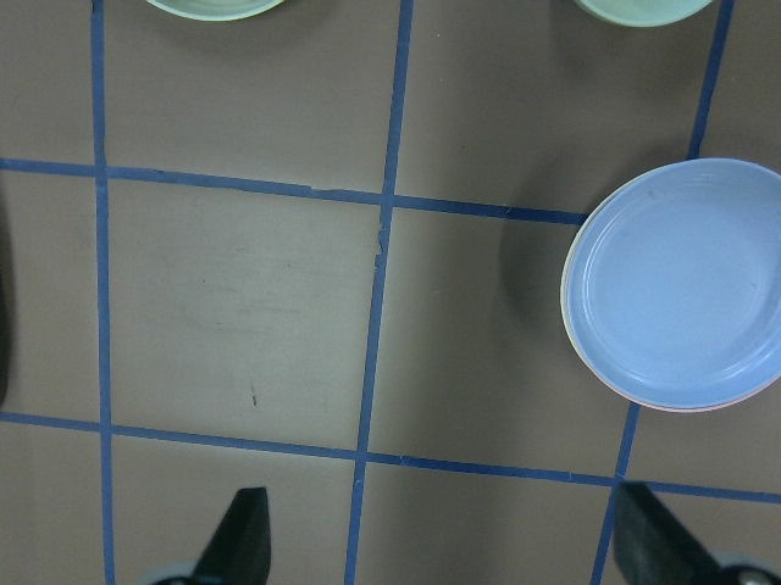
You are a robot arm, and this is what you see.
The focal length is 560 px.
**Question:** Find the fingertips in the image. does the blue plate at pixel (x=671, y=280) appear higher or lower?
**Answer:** higher

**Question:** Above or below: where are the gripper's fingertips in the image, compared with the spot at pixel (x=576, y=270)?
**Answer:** below

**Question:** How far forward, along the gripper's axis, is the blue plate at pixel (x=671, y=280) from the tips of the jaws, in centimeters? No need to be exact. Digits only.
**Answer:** 32

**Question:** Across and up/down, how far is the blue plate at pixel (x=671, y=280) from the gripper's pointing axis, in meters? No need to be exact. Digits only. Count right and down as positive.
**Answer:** (+0.22, -0.04)

